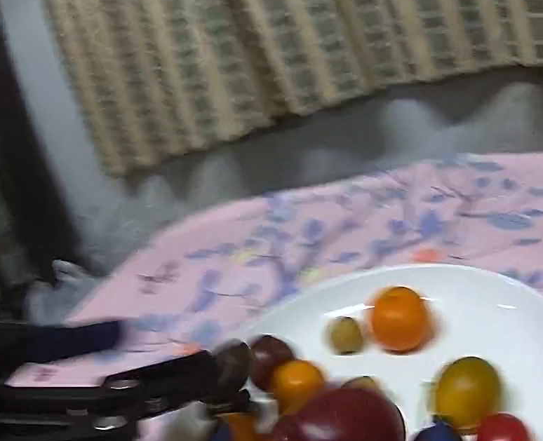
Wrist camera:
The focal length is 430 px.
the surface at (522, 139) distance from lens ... 83.9 cm
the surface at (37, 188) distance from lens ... 146.4 cm
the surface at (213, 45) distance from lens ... 85.6 cm
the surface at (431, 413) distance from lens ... 19.4 cm
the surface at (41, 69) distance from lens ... 135.1 cm
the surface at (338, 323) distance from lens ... 29.0 cm
